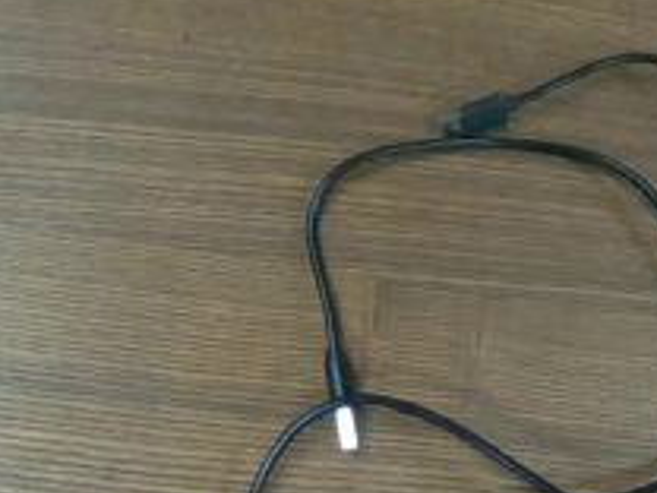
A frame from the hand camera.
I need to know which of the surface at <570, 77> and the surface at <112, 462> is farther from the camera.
Probably the surface at <570, 77>.
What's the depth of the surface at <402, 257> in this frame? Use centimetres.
Approximately 34.8 cm.
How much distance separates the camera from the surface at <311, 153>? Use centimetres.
The depth is 35.2 cm.
